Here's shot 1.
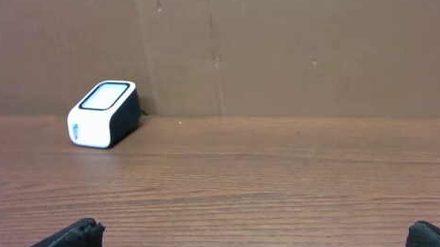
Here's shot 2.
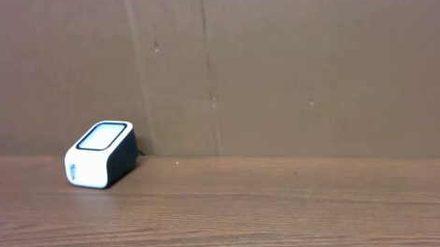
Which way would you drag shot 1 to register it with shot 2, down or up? down
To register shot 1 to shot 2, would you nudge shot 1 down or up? down
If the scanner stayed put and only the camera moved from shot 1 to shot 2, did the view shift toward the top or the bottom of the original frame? the top
